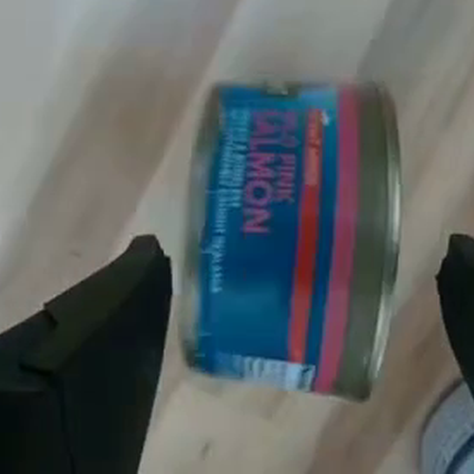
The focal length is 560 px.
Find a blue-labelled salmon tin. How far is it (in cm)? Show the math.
Location: (299, 242)
Edge pixels: (278, 385), (307, 84)
Apparent span = √((307 - 278)² + (385 - 84)²) = 302 px
Real span ≈ 6.9 cm
Depth = focal length · real span / apparent span = 560 · 6.9 / 302 = 12.8 cm
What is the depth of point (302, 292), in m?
0.12
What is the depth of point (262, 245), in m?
0.12
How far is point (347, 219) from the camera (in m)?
0.12
